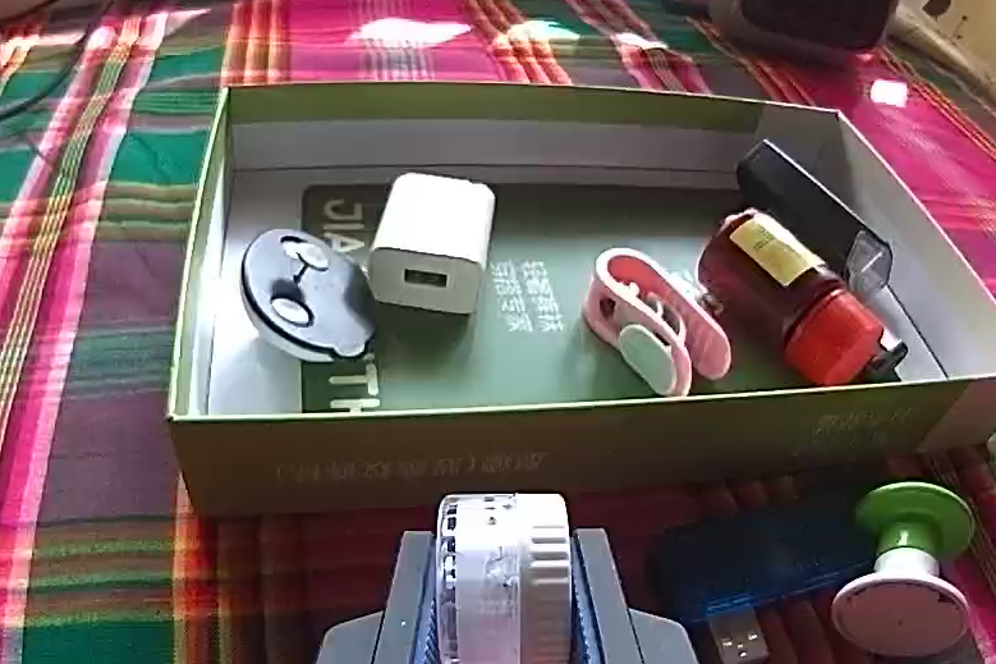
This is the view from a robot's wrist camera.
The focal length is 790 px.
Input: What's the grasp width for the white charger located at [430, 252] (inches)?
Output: about 1.2 inches
